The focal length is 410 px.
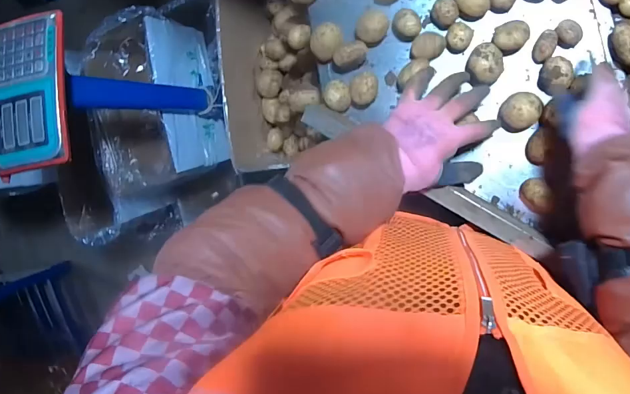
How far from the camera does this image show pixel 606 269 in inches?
12.73

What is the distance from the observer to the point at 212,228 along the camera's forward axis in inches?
13.33

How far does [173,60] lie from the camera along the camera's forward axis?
95.3cm

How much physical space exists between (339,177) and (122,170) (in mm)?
785

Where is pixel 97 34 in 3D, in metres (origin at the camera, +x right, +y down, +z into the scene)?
(-0.586, -0.390, 0.900)

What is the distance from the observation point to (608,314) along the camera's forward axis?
0.30 metres

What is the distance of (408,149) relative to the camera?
0.43 m

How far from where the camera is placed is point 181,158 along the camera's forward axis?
0.93 meters

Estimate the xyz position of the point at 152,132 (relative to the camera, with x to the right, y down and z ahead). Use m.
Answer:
(-0.485, -0.174, 1.135)

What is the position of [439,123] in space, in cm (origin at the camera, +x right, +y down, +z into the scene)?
(13.9, -8.3, 44.2)

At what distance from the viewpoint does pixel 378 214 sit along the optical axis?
15.94 inches

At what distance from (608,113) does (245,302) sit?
402mm

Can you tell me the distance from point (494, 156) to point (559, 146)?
0.295ft

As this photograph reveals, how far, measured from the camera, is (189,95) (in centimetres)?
96.4

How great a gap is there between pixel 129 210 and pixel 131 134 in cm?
23.2

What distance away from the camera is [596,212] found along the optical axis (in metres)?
0.32
